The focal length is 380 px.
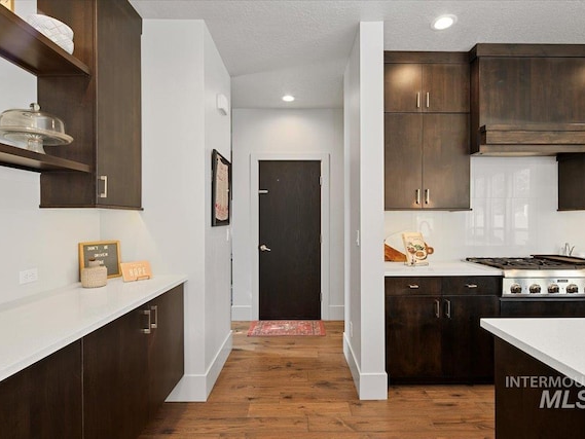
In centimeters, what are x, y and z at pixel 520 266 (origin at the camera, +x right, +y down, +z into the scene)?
(174, 36, 285)

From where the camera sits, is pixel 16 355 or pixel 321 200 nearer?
pixel 16 355

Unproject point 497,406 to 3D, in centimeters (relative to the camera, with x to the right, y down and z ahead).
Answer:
(78, 72, 143)

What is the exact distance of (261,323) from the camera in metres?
4.64

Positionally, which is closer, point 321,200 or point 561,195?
point 561,195

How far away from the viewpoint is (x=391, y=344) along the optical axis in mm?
2851

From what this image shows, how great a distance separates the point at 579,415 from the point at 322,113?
4.19 metres

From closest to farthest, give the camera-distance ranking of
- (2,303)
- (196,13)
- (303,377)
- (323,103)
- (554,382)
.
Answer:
(554,382) → (2,303) → (196,13) → (303,377) → (323,103)

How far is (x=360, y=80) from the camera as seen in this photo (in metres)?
2.70

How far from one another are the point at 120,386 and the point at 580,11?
3.56 m

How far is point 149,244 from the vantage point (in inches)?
106

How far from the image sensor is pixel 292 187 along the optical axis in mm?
4795

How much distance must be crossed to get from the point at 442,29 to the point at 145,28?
6.97ft

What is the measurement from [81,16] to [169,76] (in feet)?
2.19

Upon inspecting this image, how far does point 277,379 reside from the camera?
3.04 m

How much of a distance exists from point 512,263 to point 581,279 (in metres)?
0.46

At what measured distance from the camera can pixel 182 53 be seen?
8.81 feet

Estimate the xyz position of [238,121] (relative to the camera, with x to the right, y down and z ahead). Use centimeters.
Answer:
(-68, -122, 478)

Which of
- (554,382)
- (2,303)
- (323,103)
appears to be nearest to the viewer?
(554,382)

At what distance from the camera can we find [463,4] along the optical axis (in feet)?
8.00

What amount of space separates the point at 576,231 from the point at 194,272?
3.42 metres

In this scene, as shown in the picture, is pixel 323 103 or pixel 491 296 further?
pixel 323 103

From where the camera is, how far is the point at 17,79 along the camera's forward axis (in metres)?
1.96
